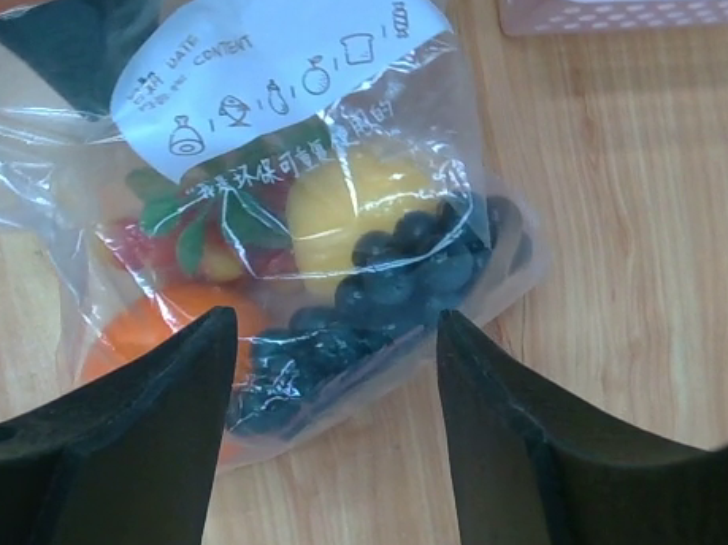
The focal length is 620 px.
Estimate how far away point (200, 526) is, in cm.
11.9
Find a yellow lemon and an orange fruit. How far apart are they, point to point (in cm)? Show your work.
Yellow lemon: at (357, 194), depth ≈ 20.2 cm
Orange fruit: at (149, 320), depth ≈ 23.2 cm
Gap in the image plane ≈ 9.0 cm
Depth gap = 23.2 - 20.2 = 3.0 cm
Straight-line distance = √(gap in the image plane² + depth gap²) = √(9.0² + 3.0²) = 9.5 cm
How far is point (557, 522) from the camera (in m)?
0.062
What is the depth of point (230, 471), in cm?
31.4
